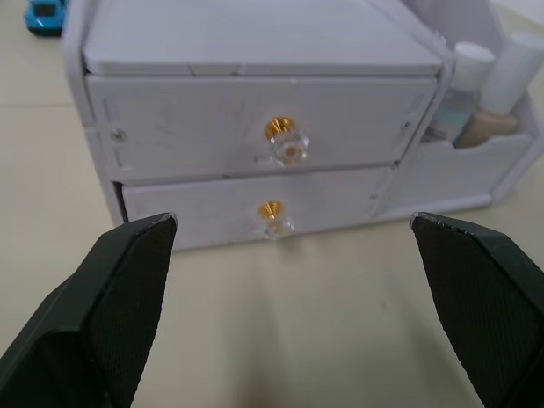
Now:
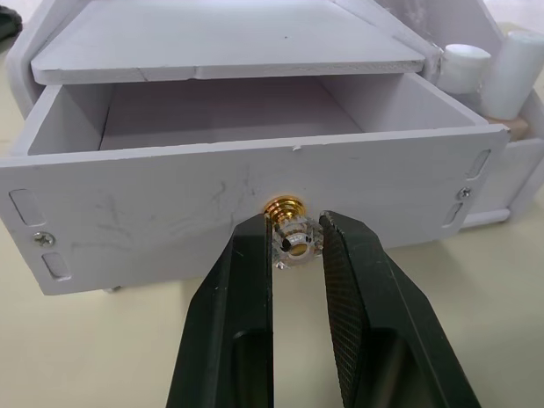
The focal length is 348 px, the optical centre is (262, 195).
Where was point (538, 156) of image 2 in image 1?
[522, 151]
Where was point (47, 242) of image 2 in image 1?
moved
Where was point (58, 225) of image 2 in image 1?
moved
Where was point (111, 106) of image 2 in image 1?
hidden
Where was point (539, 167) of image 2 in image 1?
[522, 160]
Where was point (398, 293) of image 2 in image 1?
on the gripper
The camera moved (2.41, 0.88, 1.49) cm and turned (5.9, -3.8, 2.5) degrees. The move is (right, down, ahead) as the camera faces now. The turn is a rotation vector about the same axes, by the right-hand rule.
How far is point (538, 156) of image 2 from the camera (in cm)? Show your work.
Same point in image 1: (522, 151)
Lens distortion: small
Corrected for the turn = (522, 151) rotated by (-5.9, 3.8, -2.5) degrees = (556, 173)
Shift in x = 556 − 538 = 18 px
Pixels from centre = 556 − 262 = 294 px
Depth = (focal length × move right − pixels from centre × move ahead) / shift = (348 × 2.41 − 294 × 1.49) / 18 = (838.68 − 438.06) / 18 = 400.62 / 18 = 22.3 cm
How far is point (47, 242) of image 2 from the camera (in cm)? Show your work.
Same point in image 1: it moved, so can't triangulate
Depth by eye ≈ 9.0 cm
